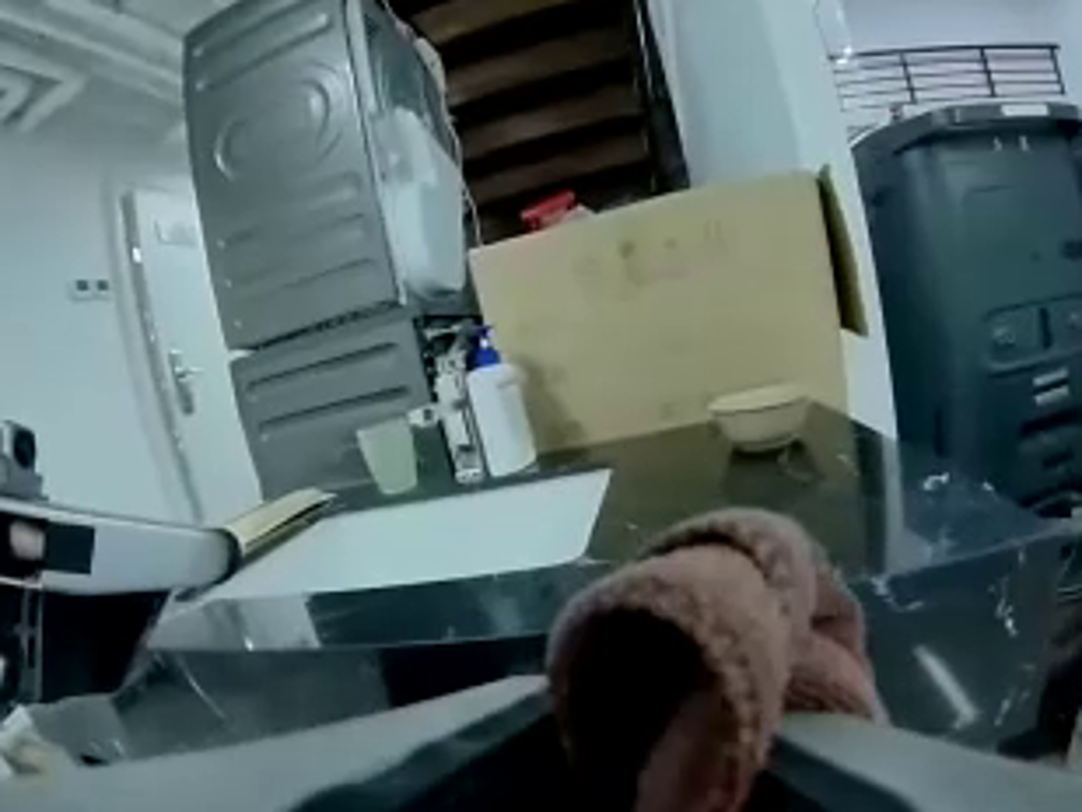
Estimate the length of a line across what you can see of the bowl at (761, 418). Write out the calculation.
Actual size ≈ 9.2 cm
Edge pixels: (716, 420), (803, 420)
Size in the image = 803 - 716 = 87 px
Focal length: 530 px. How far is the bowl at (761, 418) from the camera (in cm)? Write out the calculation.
Depth = focal length · actual size / size in the image = 530 · 9.2 / 87 = 56.0 cm
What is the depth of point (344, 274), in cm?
102.0
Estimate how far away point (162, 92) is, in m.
1.830
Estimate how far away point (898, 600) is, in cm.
26.2
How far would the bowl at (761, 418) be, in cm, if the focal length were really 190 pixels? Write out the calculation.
Depth = focal length · actual size / size in the image = 190 · 9.2 / 87 = 20.1 cm
